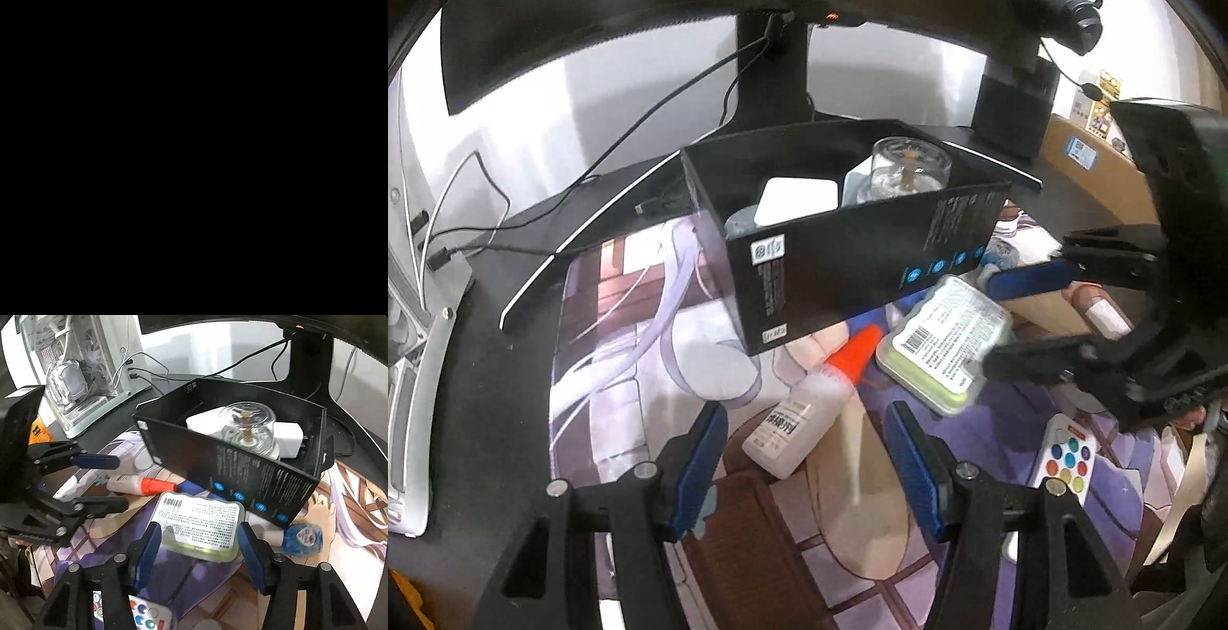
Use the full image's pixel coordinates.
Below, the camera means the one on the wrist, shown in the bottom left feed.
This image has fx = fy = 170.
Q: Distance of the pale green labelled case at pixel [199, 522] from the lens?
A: 13.0 centimetres from the camera.
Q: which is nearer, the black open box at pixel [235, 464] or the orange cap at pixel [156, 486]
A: The black open box is closer to the camera.
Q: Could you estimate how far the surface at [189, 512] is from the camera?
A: About 13.7 centimetres from the camera.
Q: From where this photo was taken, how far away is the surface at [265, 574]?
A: Roughly 6.2 centimetres.
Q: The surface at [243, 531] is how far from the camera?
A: About 10.0 centimetres from the camera.
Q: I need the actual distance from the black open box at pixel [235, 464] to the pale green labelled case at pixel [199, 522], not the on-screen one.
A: Close to 5.4 centimetres.
